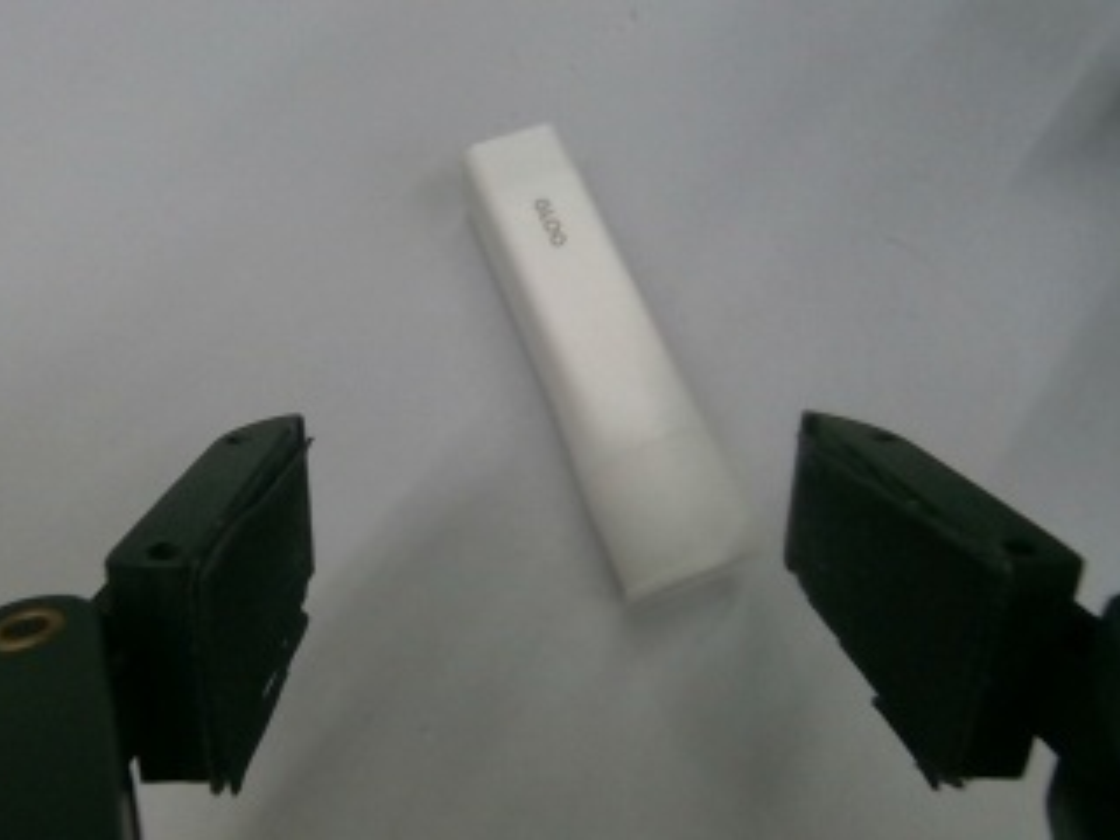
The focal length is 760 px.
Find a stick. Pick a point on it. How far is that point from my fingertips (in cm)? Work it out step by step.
Where the fingertips would meet: at (538, 470), depth ≈ 11.4 cm
Stick: at (607, 376), depth ≈ 12.9 cm
Forward = object depth - fingertip depth = 12.9 - 11.4 = 1.5 cm
Right of the fingertips ≈ 1.3 cm
Down from the fingertips ≈ -1.5 cm
Distance = sqrt(forward^2 + right^2 + down^2) = sqrt(1.5^2 + 1.3^2 + (-1.5)^2) = 2.5 cm
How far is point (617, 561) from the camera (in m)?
0.12
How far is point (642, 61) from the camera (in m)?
0.17
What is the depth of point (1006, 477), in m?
0.14
